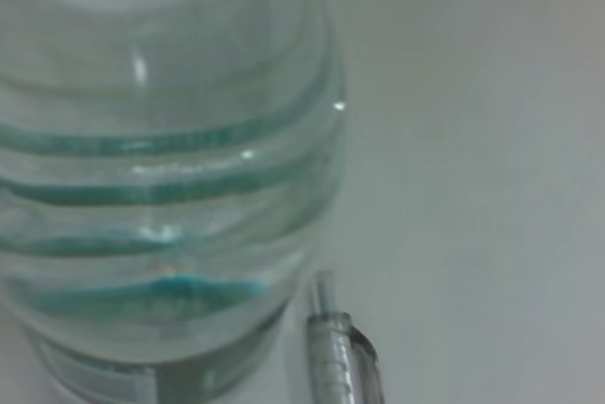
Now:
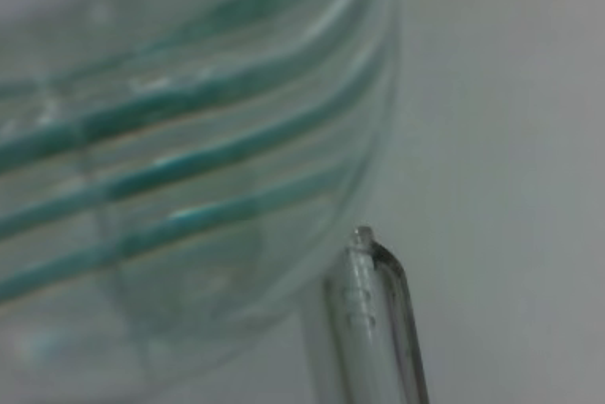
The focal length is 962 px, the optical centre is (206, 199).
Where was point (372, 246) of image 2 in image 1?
[351, 329]
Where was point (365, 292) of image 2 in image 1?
[342, 365]
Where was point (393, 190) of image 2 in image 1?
[369, 286]
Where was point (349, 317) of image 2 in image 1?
[328, 387]
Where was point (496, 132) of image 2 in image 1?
[455, 245]
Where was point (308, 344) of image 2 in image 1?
out of view
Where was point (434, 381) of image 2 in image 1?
out of view
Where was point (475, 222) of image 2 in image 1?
[436, 316]
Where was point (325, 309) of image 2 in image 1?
[308, 379]
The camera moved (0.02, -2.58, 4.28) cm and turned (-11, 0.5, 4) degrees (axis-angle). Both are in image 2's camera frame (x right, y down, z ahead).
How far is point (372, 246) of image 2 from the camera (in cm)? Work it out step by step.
In image 1: (351, 329)
Lens distortion: small
Without the rotation = (351, 329) rotated by (11, -0.5, -4) degrees = (344, 134)
Shift in y = 134 - 246 = -112 px
Pixels from centre = 134 - 199 = -65 px
Depth = (focal length * move down - pixels from centre * move ahead) / shift = (962 * (-2.58) - (-65) * 4.28) / (-112) = (-2481.96 - (-278.2)) / (-112) = -2203.76 / (-112) = 19.7 cm
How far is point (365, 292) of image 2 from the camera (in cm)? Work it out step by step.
In image 1: (342, 365)
Lens distortion: small
Without the rotation = (342, 365) rotated by (11, -0.5, -4) degrees = (336, 169)
Shift in y = 169 - 292 = -123 px
Pixels from centre = 169 - 199 = -30 px
Depth = (focal length * move down - pixels from centre * move ahead) / shift = (962 * (-2.58) - (-30) * 4.28) / (-123) = (-2481.96 - (-128.4)) / (-123) = -2353.56 / (-123) = 19.1 cm
